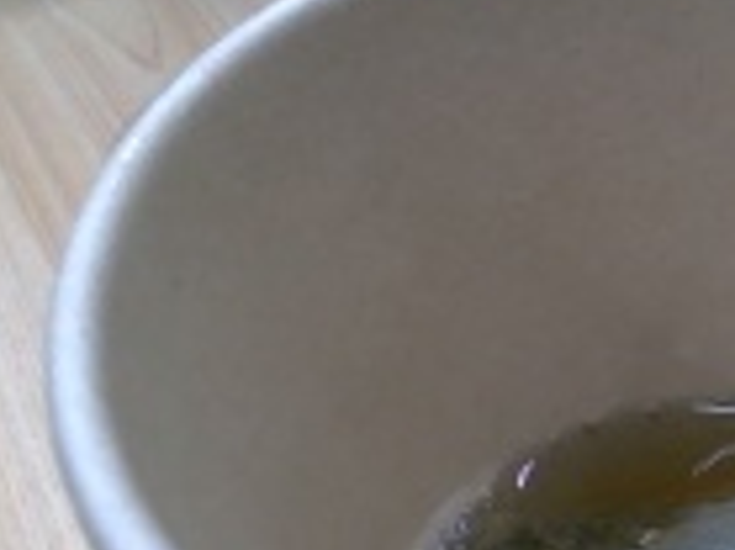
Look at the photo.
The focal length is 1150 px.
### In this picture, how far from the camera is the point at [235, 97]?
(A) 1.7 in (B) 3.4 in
(B)

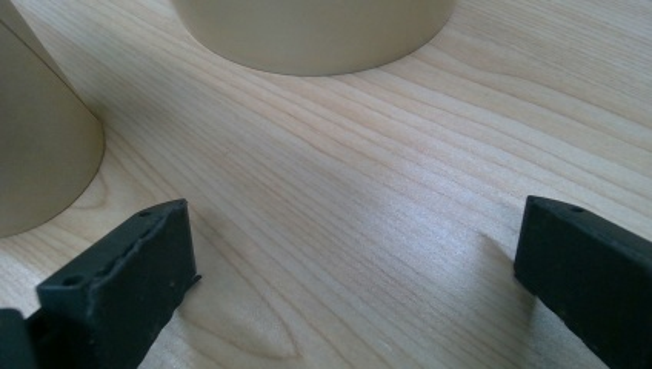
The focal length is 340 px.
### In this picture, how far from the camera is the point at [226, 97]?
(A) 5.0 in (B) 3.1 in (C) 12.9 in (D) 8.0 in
(A)

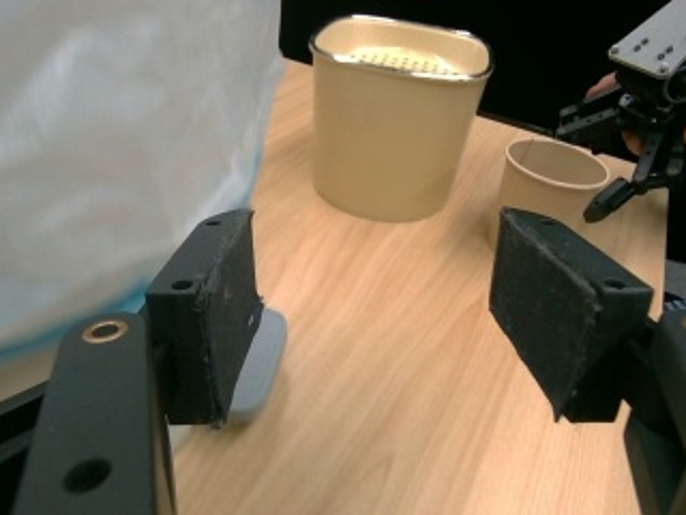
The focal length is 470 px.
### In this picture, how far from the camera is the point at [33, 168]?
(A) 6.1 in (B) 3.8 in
(B)

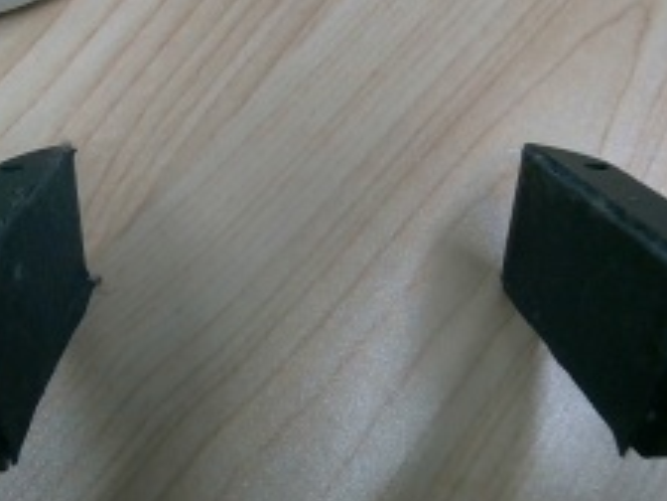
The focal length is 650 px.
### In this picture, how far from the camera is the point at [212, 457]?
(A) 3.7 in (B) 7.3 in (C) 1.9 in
(A)

